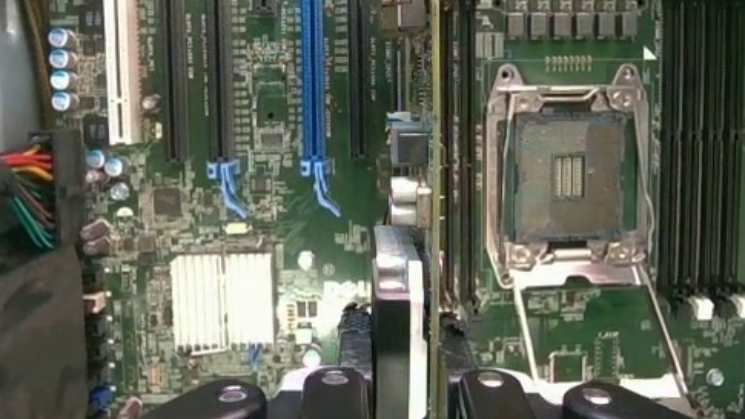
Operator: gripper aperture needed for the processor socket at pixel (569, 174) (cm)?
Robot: 7.5cm.
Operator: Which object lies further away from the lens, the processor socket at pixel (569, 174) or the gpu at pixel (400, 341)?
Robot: The processor socket.
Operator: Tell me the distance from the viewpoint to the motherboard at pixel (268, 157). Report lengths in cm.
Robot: 27.2cm.
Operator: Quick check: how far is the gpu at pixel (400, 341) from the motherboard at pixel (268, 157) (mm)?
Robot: 156mm.
